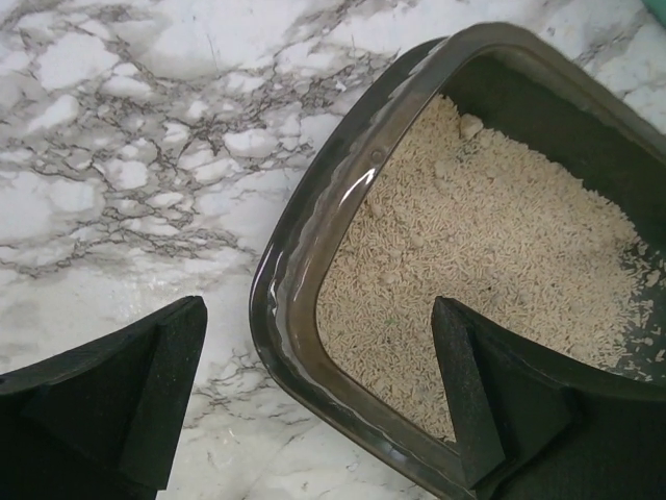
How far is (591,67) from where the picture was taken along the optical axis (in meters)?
0.34

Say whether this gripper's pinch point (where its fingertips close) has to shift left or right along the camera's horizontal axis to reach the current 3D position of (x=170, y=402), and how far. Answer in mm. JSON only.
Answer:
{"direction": "left", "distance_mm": 41}

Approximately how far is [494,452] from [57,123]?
349 millimetres

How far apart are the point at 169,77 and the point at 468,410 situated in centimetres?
31.3

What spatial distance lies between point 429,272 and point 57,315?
26.9 cm

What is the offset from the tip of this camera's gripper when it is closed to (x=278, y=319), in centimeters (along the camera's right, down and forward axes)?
(-2.2, 1.2, 5.0)

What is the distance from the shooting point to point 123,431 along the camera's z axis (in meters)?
0.09

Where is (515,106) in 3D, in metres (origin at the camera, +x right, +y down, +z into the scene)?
(0.117, -0.097, 0.264)

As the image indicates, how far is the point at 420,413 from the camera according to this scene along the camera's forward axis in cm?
29.6

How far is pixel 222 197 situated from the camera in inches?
11.98

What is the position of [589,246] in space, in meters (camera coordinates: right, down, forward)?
(0.197, -0.007, 0.314)

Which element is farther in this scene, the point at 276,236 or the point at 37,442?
the point at 276,236

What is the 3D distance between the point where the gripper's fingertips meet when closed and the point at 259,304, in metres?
0.09

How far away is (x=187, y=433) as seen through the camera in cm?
28.9

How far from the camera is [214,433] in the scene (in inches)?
11.42

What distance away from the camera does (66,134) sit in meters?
0.30

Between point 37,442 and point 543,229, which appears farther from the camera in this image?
point 543,229

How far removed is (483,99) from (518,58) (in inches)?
2.25

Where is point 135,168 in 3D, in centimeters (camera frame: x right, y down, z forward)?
(-14.9, -6.4, 30.1)

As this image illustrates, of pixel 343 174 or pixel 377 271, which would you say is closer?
pixel 343 174

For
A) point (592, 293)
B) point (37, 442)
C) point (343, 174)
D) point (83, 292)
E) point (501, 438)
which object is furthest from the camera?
point (592, 293)

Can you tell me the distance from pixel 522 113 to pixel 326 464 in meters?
0.28

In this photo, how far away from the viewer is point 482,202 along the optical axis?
307mm

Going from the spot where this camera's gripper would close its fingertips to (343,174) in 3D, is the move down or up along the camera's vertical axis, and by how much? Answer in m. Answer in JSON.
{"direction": "up", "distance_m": 0.058}

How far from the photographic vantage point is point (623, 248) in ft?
1.05

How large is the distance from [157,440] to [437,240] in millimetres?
236

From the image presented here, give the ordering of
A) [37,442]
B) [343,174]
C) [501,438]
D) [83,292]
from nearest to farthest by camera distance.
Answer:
[37,442] < [501,438] < [343,174] < [83,292]
